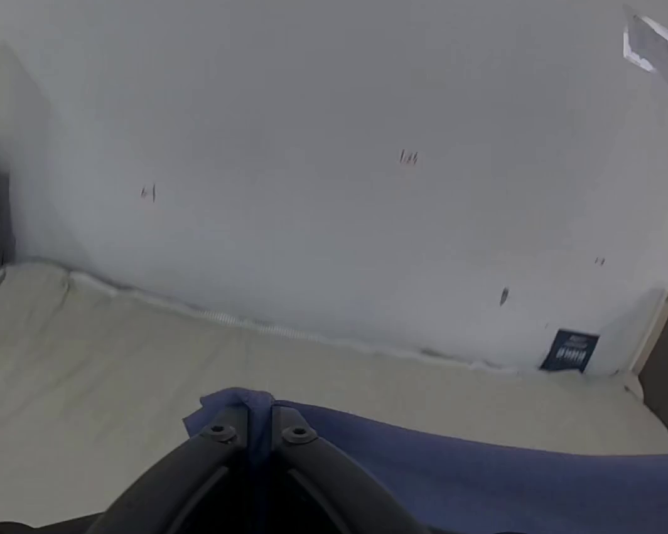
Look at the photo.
**Could you figure out which of the spot at column 13, row 438 and the spot at column 113, row 12 is farther away?**
spot at column 113, row 12

**What is the distance between the camera and the spot at column 30, row 348 in mm? A rough figure will do.**
523

**Is the spot at column 115, row 418 further away from the camera than the spot at column 511, row 232? Write 1 for yes and 0 for no.**
0

**Please report the distance between the lens and the spot at column 178, row 228. Give it in mm. A rough figure will do.**
890

**How far are the spot at column 115, row 418 and the spot at column 312, row 336 from each other in mm? A rough figure will do.**
500

**Would you say the spot at column 312, row 336 lies more than 400 mm from where the camera is? Write 1 for yes and 0 for no.**
1

**Kindly provide the distance between the spot at column 113, row 12 and the spot at column 30, row 348. Give it in mm. A rough figure will do.**
890

**Please estimate how far the spot at column 13, row 438 lies from the spot at column 178, row 228. Give it in mm. A rough figure will do.**
664

